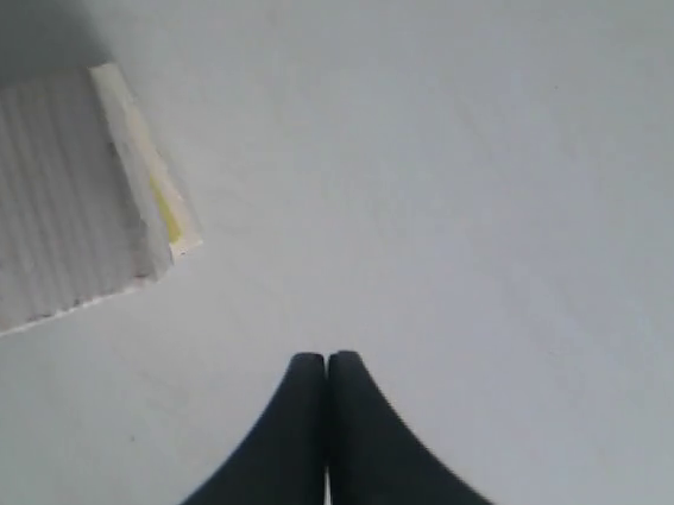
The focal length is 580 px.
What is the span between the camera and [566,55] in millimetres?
355

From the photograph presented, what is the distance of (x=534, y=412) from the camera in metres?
0.360

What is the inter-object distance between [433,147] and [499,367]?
13.6 centimetres

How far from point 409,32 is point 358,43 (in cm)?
3.1

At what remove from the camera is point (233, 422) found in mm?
325

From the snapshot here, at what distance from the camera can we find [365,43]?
0.330m

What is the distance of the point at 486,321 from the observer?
13.85 inches

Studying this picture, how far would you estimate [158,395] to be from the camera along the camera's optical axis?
12.48 inches

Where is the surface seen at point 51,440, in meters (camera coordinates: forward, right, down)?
(0.308, -0.149, 0.098)

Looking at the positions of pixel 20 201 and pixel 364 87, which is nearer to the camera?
pixel 20 201

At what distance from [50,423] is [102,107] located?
0.238 meters

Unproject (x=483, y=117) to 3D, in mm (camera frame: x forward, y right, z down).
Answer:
(346, 86, -80)

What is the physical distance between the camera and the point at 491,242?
0.351 m

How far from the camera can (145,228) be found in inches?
5.23

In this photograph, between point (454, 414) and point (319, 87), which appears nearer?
point (319, 87)

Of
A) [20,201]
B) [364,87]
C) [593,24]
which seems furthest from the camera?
[593,24]

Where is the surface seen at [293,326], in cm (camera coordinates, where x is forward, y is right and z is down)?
(32.9, -2.5, 4.1)

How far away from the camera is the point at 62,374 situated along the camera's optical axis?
30.7 cm

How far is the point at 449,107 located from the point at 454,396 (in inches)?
6.65

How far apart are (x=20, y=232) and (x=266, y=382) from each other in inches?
8.57

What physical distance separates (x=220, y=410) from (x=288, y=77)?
0.187 m

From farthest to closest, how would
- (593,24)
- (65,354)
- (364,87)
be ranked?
1. (593,24)
2. (364,87)
3. (65,354)

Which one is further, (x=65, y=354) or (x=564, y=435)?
(x=564, y=435)
